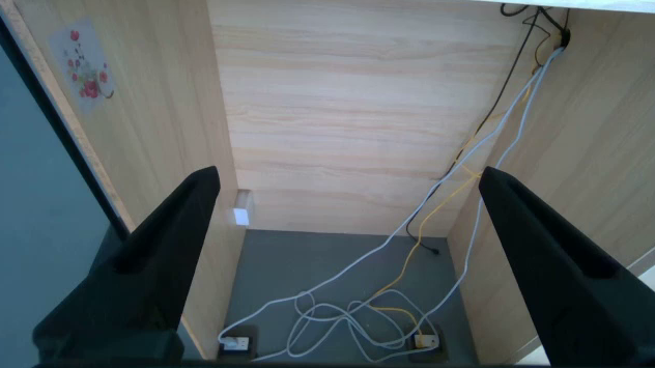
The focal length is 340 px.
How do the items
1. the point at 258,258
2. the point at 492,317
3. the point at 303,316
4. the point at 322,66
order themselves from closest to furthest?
1. the point at 322,66
2. the point at 492,317
3. the point at 303,316
4. the point at 258,258

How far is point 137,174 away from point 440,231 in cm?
103.2

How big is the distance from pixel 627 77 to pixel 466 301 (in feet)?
2.433

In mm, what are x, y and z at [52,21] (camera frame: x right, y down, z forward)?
(-249, -147, 327)

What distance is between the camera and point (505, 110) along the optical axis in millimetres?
906

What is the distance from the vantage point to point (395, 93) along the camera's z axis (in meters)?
0.887

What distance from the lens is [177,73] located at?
60.9 centimetres

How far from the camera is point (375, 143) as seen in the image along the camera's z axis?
0.991 meters

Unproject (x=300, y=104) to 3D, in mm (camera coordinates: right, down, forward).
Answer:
(-69, -200, 903)

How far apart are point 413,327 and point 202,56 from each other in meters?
0.927

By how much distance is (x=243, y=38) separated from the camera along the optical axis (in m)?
0.790

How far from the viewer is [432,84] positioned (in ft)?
2.852

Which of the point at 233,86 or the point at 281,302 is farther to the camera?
the point at 281,302

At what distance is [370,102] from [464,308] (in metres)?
0.715

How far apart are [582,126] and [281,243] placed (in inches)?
35.22

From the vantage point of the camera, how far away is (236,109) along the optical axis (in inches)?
35.84

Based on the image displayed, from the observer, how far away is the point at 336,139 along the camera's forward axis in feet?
3.218

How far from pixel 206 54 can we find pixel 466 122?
66.5 centimetres

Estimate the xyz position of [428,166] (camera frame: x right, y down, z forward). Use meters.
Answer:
(0.300, -0.049, 1.049)

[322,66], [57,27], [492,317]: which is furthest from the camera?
[492,317]

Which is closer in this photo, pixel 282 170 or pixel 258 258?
pixel 282 170

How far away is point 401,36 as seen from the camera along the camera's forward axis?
0.792m
